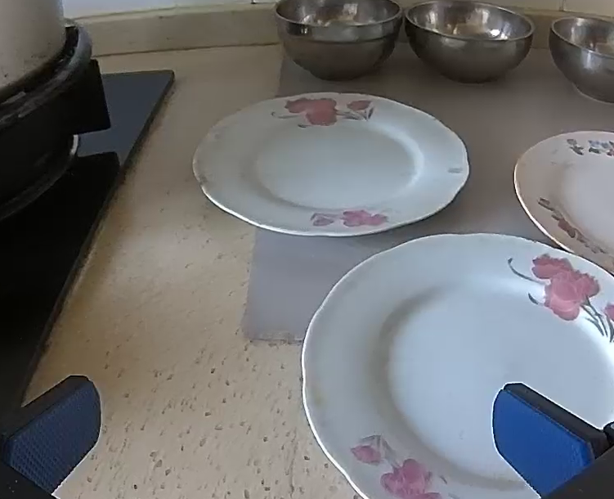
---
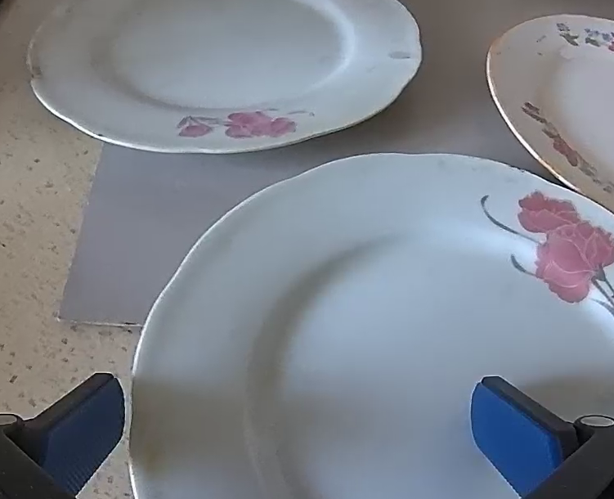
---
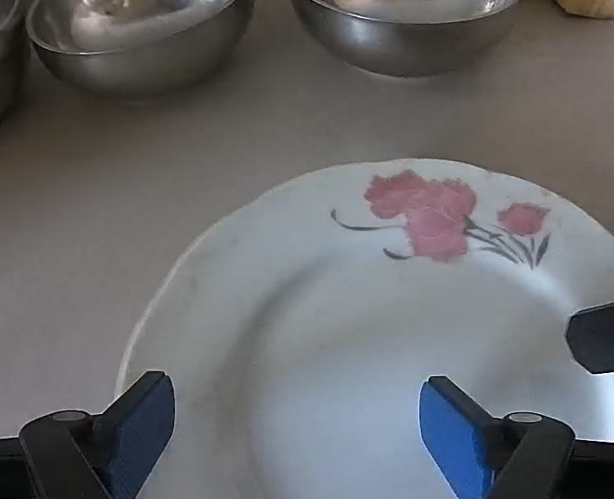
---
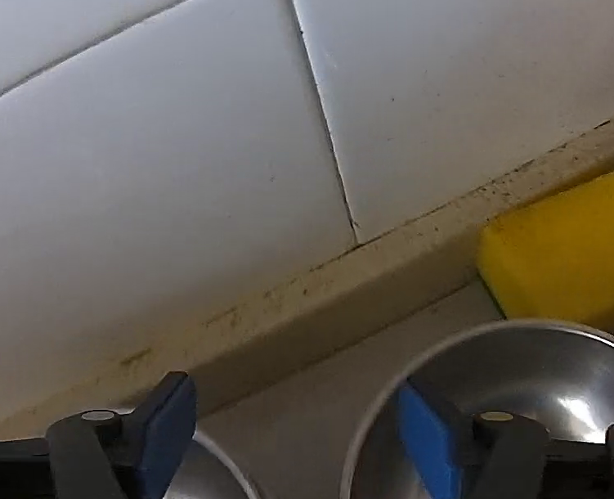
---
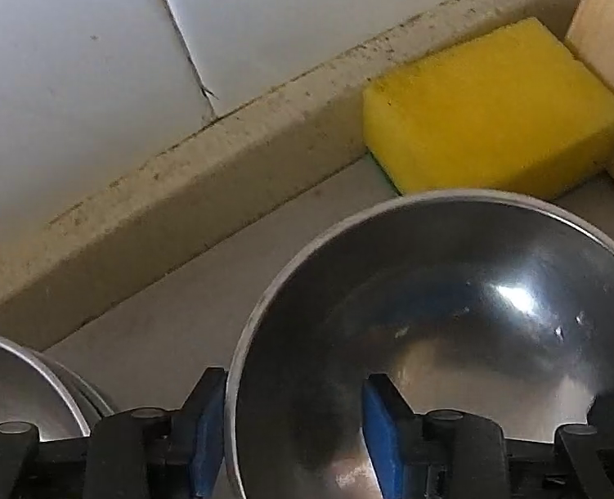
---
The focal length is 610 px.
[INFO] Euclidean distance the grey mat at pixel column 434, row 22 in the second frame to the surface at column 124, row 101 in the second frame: 16.6 cm.
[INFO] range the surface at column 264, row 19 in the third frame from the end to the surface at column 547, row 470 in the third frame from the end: 30.2 cm.
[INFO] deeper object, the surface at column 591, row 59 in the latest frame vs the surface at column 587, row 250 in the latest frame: The surface at column 591, row 59 in the latest frame.
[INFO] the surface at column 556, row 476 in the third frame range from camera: 7.8 cm.
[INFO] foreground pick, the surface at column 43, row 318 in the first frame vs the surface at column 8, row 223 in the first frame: The surface at column 43, row 318 in the first frame.
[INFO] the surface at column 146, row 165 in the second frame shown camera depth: 22.1 cm.
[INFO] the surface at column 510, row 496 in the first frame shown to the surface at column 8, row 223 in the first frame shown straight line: 32.4 cm.
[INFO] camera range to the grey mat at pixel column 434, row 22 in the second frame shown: 29.9 cm.
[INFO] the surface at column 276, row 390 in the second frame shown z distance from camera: 15.8 cm.
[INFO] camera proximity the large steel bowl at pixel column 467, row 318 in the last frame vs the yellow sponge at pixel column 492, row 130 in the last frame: The large steel bowl.
